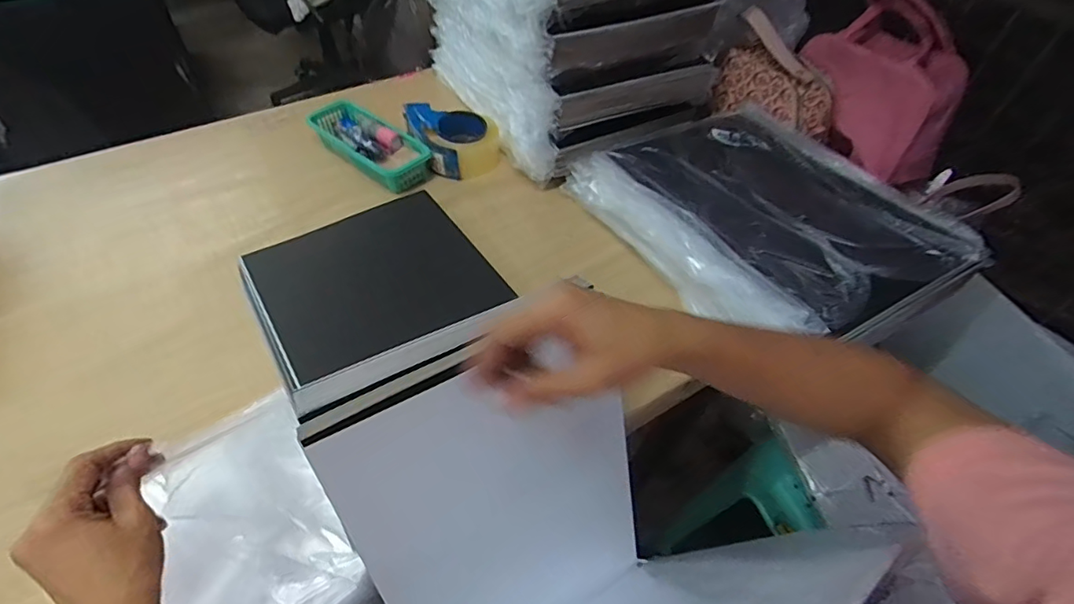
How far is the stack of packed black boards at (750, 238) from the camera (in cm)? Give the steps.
Opposite edges: (580, 155), (895, 324)
Actual size: about 45.1 cm
Size in pixels = sqrt((895 - 580)^2 + (324 - 155)^2) = 357 px
Focal length: about 520 px
Distance = focal length * actual size / size in pixels = 520 * 45.1 / 357 = 65.7 cm
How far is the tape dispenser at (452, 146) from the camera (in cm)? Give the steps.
Opposite edges: (407, 131), (498, 131)
Actual size: about 14.6 cm
Size in pixels = 498 - 407 = 91 px
Distance = focal length * actual size / size in pixels = 520 * 14.6 / 91 = 83.4 cm
